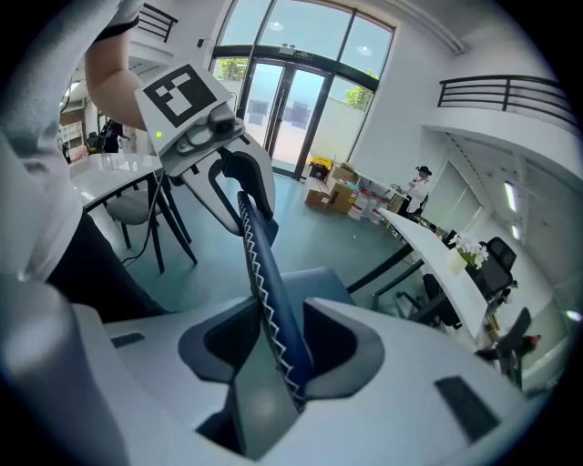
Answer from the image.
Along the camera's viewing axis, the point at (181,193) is 59.7 in out.
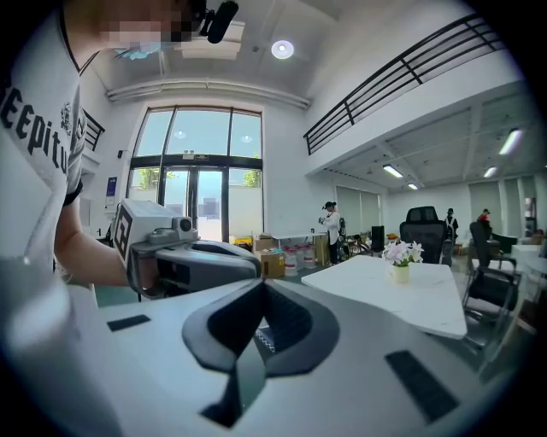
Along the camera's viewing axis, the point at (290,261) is 93.9 in out.
